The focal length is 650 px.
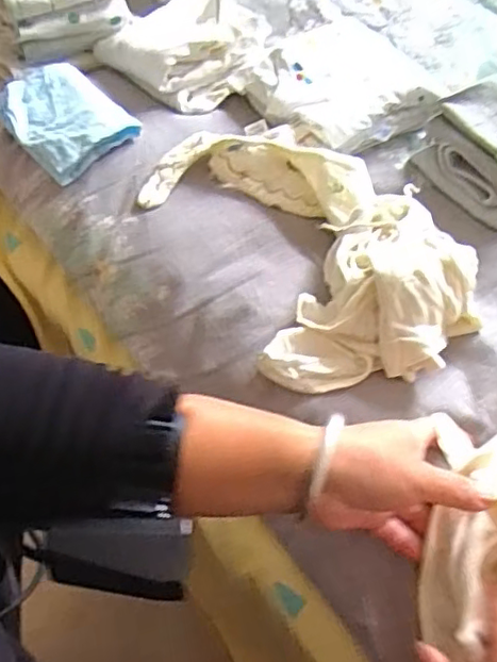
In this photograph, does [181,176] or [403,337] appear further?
[181,176]

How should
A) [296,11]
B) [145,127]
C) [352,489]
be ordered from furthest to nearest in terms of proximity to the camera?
[296,11] > [145,127] > [352,489]

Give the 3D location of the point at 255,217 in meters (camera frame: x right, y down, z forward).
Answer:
(0.006, -0.097, 0.547)

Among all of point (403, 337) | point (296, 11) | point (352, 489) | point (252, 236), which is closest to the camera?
point (352, 489)

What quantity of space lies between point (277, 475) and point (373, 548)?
121 mm

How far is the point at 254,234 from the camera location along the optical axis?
1.771 feet

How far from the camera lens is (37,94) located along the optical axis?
23.66 inches

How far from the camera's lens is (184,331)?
0.511 metres

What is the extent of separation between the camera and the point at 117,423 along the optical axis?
0.335m

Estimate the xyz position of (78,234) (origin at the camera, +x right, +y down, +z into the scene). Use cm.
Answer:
(-14.3, -8.2, 55.5)

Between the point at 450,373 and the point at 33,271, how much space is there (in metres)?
0.381

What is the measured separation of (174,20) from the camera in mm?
686

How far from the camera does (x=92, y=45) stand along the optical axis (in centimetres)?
65.9

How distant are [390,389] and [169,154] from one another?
0.279 metres

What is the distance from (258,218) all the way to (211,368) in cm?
13.8

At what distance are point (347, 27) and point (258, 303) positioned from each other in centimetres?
40.1

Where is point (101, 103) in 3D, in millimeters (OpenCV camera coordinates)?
(-137, -212, 599)

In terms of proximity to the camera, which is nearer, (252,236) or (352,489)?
(352,489)

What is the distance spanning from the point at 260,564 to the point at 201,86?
44.3 cm

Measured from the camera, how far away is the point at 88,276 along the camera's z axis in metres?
0.553

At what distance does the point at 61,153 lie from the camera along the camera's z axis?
56.9 cm

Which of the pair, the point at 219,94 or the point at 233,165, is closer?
the point at 233,165

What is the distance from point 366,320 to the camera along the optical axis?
1.552ft
